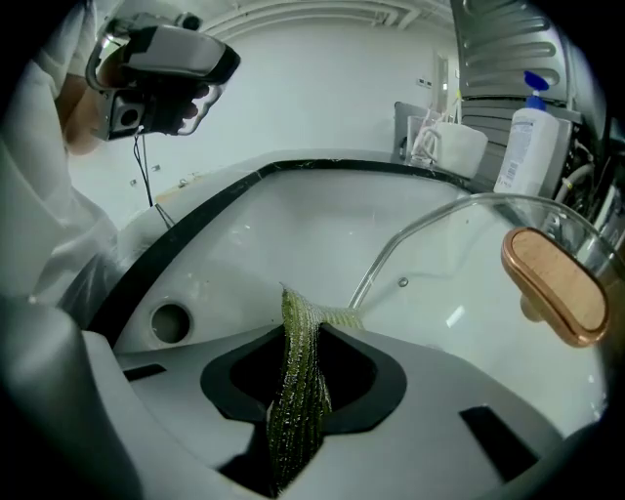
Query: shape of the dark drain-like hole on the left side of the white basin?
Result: round
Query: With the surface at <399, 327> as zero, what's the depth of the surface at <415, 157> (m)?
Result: 0.123 m
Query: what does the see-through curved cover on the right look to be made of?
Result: clear glass or plastic
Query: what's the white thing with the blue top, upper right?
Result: a pump bottle
